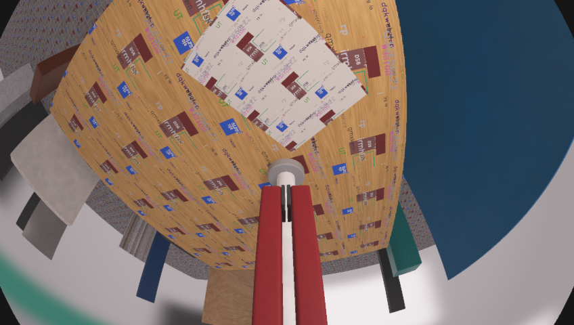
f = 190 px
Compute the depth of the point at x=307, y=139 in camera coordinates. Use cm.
The camera is 41.2 cm from the point at x=307, y=139.
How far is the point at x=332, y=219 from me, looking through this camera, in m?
It's 0.623 m away.
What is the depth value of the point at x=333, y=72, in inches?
About 12.4 in from the camera.
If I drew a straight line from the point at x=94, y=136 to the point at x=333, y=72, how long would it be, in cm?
Looks like 68.2 cm.
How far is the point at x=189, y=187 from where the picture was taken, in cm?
Close to 51.8 cm.
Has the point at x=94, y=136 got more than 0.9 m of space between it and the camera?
no
